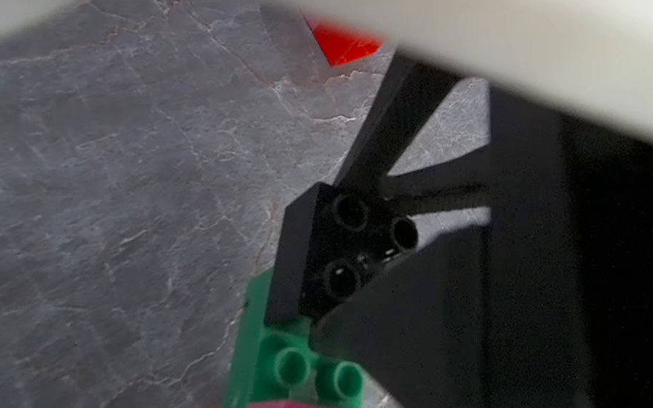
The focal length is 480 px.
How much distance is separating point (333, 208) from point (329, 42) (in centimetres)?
14.1

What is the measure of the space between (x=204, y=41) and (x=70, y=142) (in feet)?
0.22

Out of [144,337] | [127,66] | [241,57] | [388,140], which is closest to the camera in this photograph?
[388,140]

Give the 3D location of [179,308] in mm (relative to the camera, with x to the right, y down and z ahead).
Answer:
(-50, 33, 172)

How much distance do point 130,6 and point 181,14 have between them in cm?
2.0

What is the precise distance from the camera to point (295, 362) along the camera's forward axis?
11.7 centimetres

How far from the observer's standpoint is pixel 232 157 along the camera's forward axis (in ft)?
0.65

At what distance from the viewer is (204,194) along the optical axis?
0.617ft

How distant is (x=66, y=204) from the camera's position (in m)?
0.17

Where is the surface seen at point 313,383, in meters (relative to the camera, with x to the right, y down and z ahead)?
(-0.003, 0.039, 0.115)

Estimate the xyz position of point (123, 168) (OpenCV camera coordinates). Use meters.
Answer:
(-0.071, -0.012, 0.177)

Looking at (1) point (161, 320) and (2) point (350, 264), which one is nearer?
(2) point (350, 264)

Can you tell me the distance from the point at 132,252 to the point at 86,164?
3.3 centimetres

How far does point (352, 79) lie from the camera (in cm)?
24.3

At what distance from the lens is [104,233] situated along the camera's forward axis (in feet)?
0.55

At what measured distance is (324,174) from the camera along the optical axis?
217 mm

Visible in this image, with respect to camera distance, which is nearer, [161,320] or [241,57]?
[161,320]

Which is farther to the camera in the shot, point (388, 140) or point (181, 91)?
point (181, 91)

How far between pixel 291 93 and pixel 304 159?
0.03 metres

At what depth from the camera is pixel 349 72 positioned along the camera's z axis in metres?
0.24

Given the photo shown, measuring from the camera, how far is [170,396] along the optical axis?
0.535ft

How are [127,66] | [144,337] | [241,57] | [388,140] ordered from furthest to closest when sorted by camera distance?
[241,57]
[127,66]
[144,337]
[388,140]
